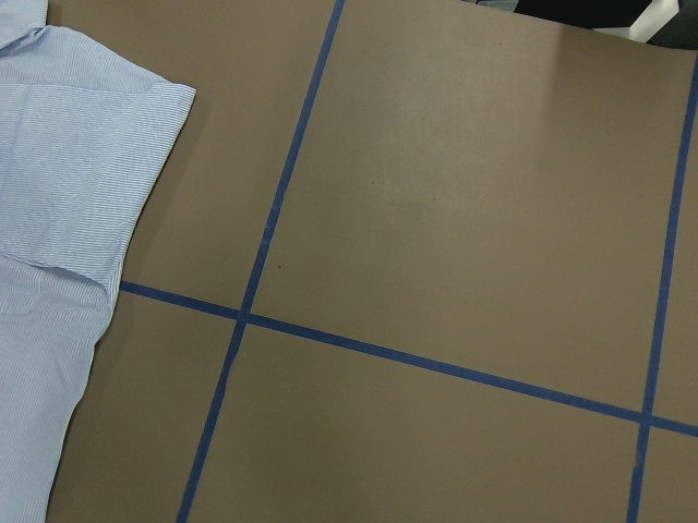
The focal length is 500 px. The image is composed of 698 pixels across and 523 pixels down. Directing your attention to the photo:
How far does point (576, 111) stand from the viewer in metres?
0.541

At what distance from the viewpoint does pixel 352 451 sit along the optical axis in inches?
18.58

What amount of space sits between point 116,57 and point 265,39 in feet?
0.536

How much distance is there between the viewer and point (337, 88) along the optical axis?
21.40 inches

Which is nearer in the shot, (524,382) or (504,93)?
(524,382)

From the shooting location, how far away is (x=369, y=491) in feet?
1.526

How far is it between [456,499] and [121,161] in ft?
1.541

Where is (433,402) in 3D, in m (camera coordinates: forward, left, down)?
(0.481, -0.079, 0.136)

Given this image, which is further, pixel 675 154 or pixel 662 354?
pixel 675 154

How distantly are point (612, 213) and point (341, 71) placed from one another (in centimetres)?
32.1

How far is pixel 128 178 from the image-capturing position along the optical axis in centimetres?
52.0

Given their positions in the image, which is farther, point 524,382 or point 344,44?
point 344,44

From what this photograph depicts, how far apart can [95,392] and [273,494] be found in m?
0.194

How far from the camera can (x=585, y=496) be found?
18.37 inches

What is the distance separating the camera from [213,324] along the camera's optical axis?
0.494m

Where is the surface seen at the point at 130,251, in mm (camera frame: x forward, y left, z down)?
(506, 221, -9)

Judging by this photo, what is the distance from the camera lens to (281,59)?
1.805 feet

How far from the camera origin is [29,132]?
53.0 centimetres

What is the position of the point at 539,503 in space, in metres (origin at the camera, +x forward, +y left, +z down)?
(0.465, -0.174, 0.226)

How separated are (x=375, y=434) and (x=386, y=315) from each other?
0.369ft

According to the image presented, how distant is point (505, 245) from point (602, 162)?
5.52 inches
